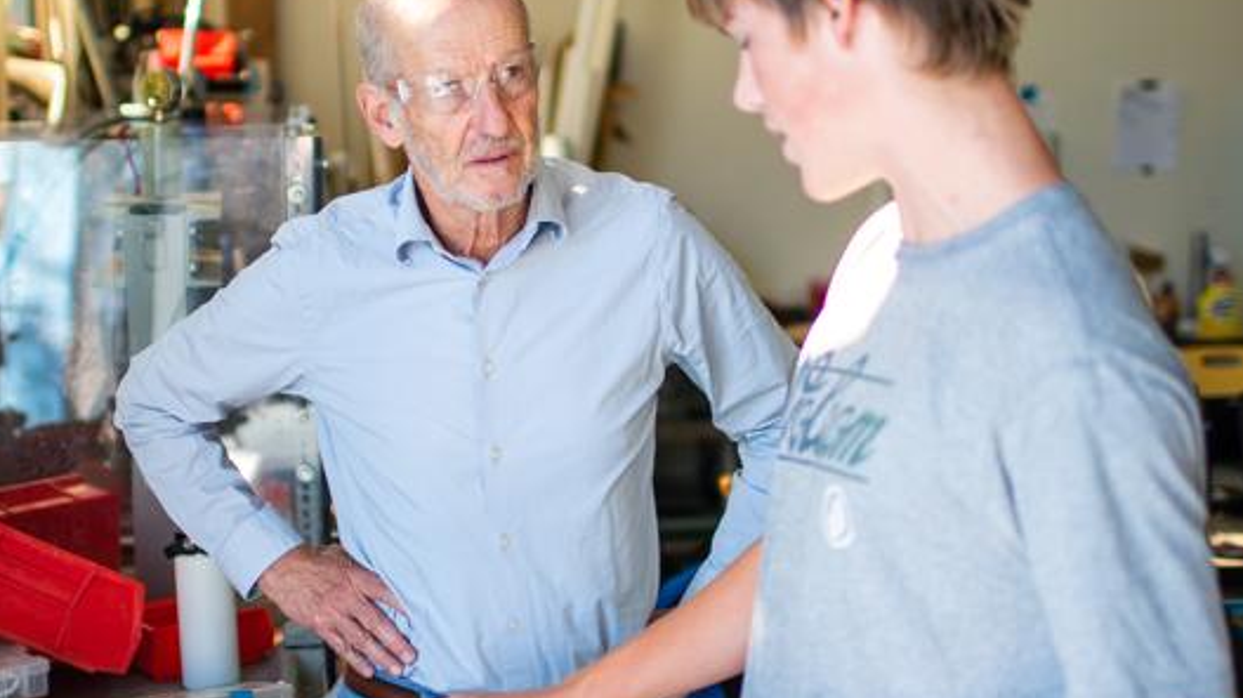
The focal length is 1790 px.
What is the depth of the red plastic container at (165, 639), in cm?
251.2
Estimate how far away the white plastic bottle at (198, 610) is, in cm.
238.9
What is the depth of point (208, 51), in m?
4.38
